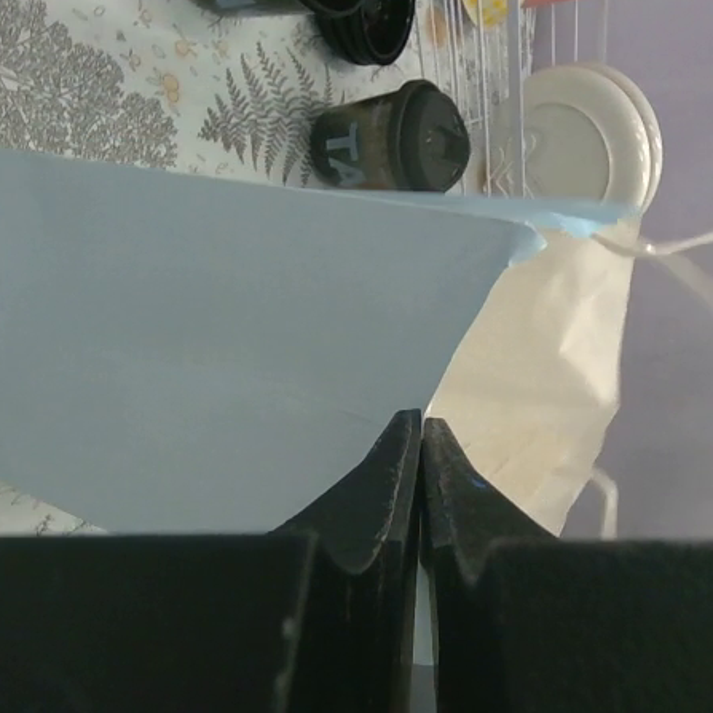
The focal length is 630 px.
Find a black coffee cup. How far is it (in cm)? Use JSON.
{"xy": [401, 139], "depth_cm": 43.1}
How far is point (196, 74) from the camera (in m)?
0.40
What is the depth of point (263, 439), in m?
0.19
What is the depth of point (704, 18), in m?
0.77
